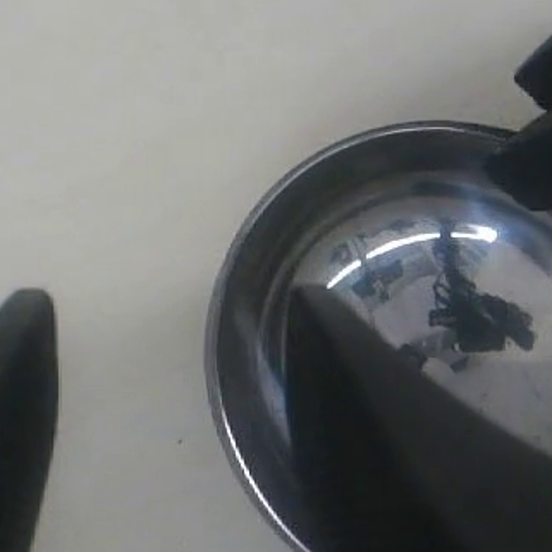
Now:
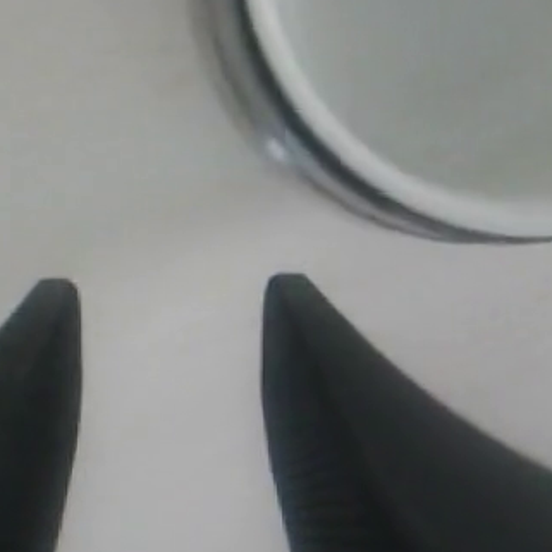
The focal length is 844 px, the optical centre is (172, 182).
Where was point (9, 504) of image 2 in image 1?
on the gripper
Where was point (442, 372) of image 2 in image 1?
out of view
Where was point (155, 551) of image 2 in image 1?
out of view
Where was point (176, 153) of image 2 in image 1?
out of view
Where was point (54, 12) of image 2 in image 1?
[140, 455]
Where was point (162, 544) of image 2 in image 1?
out of view
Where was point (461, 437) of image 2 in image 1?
on the gripper
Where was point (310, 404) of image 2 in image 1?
on the gripper
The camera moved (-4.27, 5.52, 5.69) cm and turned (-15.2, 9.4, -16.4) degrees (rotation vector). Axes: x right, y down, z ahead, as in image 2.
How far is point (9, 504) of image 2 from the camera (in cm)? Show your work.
In image 1: it moves with the camera, so can't triangulate
Estimated depth ~ 8.8 cm
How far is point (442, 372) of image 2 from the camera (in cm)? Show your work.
In image 1: out of view, so can't triangulate
Estimated depth ~ 27.2 cm
